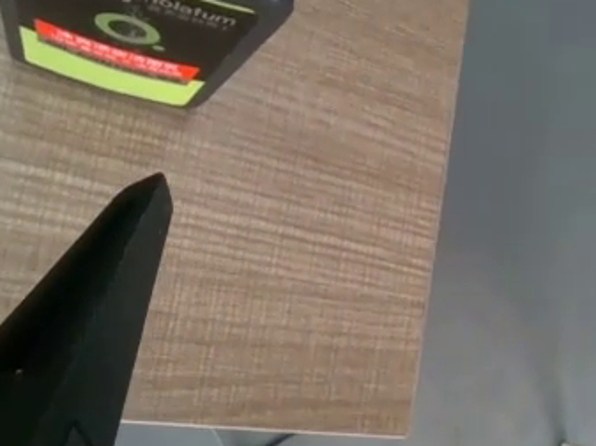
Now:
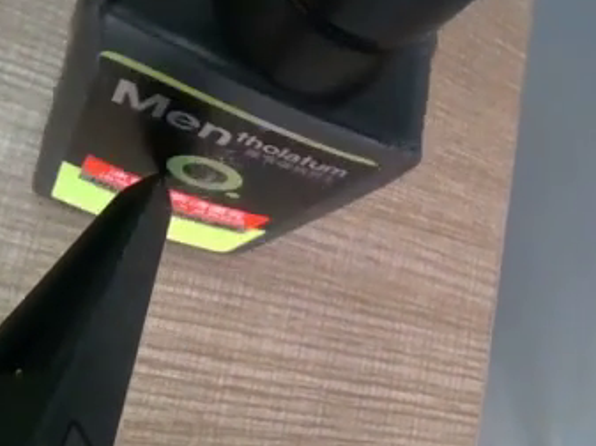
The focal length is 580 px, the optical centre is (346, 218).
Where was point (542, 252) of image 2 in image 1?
[549, 194]
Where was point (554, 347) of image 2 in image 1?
[563, 288]
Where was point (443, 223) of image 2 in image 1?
[391, 94]
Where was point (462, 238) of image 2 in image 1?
[411, 108]
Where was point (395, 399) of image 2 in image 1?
[347, 248]
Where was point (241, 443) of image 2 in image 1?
[202, 273]
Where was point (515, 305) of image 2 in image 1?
[523, 246]
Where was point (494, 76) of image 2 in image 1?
out of view
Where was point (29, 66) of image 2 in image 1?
out of view
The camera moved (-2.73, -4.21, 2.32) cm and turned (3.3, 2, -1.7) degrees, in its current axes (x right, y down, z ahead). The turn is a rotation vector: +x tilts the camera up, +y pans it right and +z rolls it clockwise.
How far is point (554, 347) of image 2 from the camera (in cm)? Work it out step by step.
Match in image 1: (563, 288)
Lens distortion: small
Without the rotation = (563, 288) rotated by (-3.3, -2, 1.7) degrees = (539, 327)
Shift in y = 327 - 347 = -20 px
Pixels from centre = 327 - 218 = 109 px
Depth = (focal length * move down - pixels from centre * move ahead) / shift = (580 * (-4.21) - 109 * 2.32) / (-20) = (-2441.8 - 252.88) / (-20) = -2694.68 / (-20) = 134.7 cm
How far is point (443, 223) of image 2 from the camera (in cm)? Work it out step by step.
Match in image 1: (391, 94)
Lens distortion: small
Without the rotation = (391, 94) rotated by (-3.3, -2, 1.7) degrees = (373, 130)
Shift in y = 130 - 223 = -93 px
Pixels from centre = 130 - 218 = -88 px
Depth = (focal length * move down - pixels from centre * move ahead) / shift = (580 * (-4.21) - (-88) * 2.32) / (-93) = (-2441.8 - (-204.16)) / (-93) = -2237.64 / (-93) = 24.1 cm
